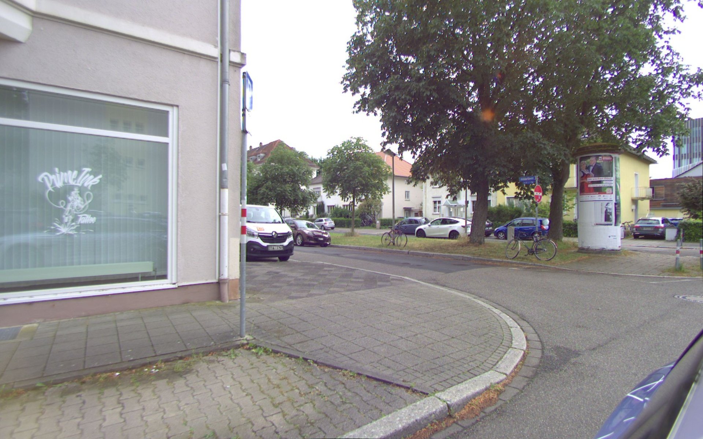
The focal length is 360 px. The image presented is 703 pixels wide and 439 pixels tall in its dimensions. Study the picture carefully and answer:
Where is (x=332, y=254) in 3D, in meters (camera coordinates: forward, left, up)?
(14.64, 0.57, -1.50)

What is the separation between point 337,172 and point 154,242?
2052 centimetres

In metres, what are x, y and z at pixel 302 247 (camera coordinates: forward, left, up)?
(17.79, 2.19, -1.52)

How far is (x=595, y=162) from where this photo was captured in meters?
13.8

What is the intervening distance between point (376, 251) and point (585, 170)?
8.85 meters

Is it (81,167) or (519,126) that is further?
(519,126)

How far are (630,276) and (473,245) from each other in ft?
21.6

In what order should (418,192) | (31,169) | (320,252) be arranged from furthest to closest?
(418,192) → (320,252) → (31,169)

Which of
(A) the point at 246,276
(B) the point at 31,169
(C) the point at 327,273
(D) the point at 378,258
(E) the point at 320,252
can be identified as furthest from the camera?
(E) the point at 320,252

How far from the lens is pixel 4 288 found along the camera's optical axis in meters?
4.79

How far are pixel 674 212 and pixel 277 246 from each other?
47.3 m

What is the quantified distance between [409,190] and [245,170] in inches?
932

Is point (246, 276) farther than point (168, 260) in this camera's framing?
Yes

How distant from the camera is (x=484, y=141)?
51.9 feet

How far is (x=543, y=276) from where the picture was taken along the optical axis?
30.3 feet

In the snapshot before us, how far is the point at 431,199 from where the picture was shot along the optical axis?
42594mm

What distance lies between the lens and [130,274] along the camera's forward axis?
18.2 ft

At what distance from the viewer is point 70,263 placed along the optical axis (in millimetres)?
5116

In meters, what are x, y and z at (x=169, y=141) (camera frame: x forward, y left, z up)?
(5.56, 2.71, 1.09)

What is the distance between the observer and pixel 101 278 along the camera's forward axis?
17.6ft

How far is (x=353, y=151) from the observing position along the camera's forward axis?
2476cm

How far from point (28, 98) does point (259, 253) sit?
23.8ft

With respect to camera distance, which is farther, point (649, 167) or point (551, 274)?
point (649, 167)
